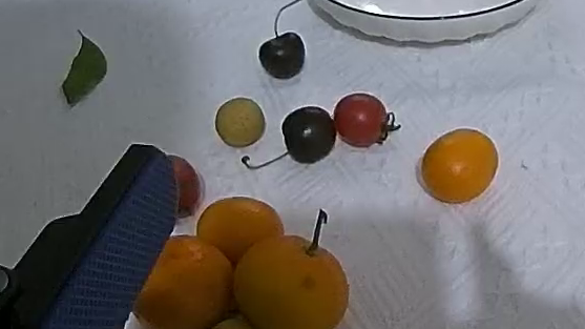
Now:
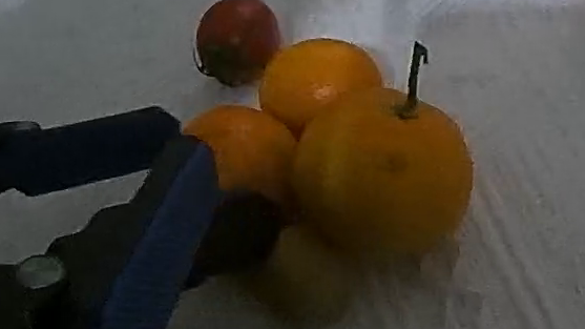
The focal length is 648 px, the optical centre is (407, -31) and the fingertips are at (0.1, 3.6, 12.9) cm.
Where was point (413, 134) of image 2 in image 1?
[317, 265]
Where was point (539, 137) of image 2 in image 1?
[388, 275]
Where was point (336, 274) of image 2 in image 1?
out of view
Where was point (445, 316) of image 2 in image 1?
out of view
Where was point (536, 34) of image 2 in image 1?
[386, 210]
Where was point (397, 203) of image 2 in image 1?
[307, 308]
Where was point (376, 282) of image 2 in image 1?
out of view
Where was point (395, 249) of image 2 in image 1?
out of view
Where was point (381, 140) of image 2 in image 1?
[298, 268]
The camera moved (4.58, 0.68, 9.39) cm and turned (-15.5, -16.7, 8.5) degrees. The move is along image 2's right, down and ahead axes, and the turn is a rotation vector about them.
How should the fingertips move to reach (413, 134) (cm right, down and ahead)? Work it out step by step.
In image 1: (317, 265)
Lens distortion: significant, but it mostly cancels in the depth
With the camera's turn undone = (317, 265) rotated by (15.5, 16.7, -8.5) degrees = (537, 69)
Disparity in x = 537 - 413 = 124 px
Pixels from centre = 537 - 407 = 130 px
Depth = (focal length * move right - pixels from centre * move ahead) / disparity = (648 * 4.58 - 130 * 9.39) / 124 = (2967.84 - 1220.7) / 124 = 1747.14 / 124 = 14.1 cm
Right of the camera = (x - centre x) * depth / focal length = (413 - 407) * 14.1 / 648 = 0.1 cm
Down from the camera = (y - centre y) * depth / focal length = (134 - (-31)) * 14.1 / 648 = 3.6 cm
From the fingertips = (right, down, depth) - fingertips = (0.1, 3.6, 14.1) - (0.1, 3.6, 12.9) = (0.0, 0.0, 1.2) cm
Between the fingers? maybe
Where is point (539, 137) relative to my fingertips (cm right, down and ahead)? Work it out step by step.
In image 1: (388, 275)
Lens distortion: significant, but it mostly cancels in the depth
With the camera's turn undone = (388, 275) rotated by (15.5, 16.7, -8.5) degrees = (606, 74)
Disparity in x = 606 - 539 = 67 px
Pixels from centre = 606 - 407 = 199 px
Depth = (focal length * move right - pixels from centre * move ahead) / disparity = (648 * 4.58 - 199 * 9.39) / 67 = (2967.84 - 1868.61) / 67 = 1099.23 / 67 = 16.4 cm
Right of the camera: about 3.5 cm
Down from the camera: about 4.4 cm
From the fingertips = (right, down, depth) - fingertips = (3.5, 4.4, 16.4) - (0.1, 3.6, 12.9) = (3.4, 0.8, 3.5) cm
Between the fingers? no
